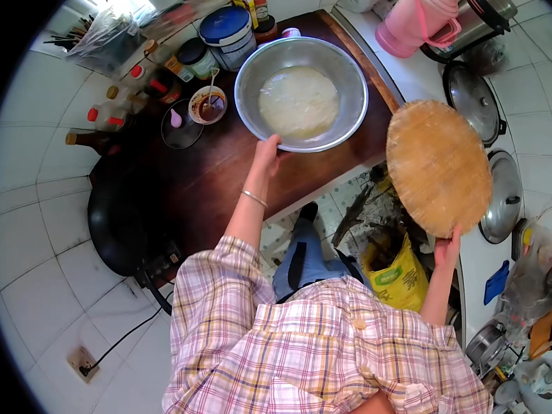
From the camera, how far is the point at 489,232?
53.5cm

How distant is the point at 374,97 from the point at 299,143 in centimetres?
30.3

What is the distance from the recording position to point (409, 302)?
1.163 metres

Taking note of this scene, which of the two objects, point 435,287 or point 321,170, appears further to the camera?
point 321,170

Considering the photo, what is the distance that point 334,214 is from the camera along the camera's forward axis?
1374mm

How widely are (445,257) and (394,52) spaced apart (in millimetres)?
664

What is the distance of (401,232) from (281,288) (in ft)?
3.953

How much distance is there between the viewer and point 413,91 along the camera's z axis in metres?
0.514

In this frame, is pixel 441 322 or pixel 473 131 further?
pixel 473 131

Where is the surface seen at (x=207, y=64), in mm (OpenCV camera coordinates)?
(-211, -408, 488)

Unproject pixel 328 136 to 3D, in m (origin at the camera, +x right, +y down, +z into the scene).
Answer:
(0.127, -0.177, 0.497)

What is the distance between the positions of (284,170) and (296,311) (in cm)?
39.9

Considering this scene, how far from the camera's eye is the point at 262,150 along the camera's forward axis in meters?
0.435

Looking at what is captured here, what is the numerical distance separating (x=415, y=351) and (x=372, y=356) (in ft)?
0.190

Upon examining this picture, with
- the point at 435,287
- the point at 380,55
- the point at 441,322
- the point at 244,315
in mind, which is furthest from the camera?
the point at 380,55

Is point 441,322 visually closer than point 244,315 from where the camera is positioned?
No

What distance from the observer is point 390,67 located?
0.506 meters

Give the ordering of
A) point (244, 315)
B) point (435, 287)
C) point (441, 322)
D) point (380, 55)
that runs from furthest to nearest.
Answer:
1. point (380, 55)
2. point (435, 287)
3. point (441, 322)
4. point (244, 315)

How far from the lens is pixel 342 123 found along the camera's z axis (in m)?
0.495

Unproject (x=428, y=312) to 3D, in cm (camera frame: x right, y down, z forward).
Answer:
(35.2, 25.0, 35.7)

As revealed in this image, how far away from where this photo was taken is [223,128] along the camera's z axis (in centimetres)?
59.3

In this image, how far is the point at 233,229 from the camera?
1.267ft

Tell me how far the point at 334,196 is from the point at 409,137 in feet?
3.069
